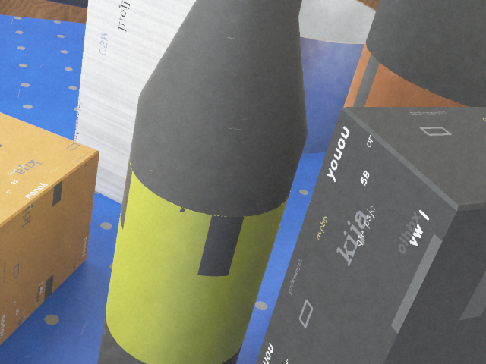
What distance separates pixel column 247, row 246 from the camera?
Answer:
8.9 inches.
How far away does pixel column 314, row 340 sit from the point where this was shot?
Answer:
6.7 inches.
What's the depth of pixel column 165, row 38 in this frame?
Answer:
13.5 inches.
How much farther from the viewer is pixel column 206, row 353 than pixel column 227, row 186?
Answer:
1.6 inches.
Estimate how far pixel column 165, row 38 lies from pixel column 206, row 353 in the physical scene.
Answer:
6.8 inches.
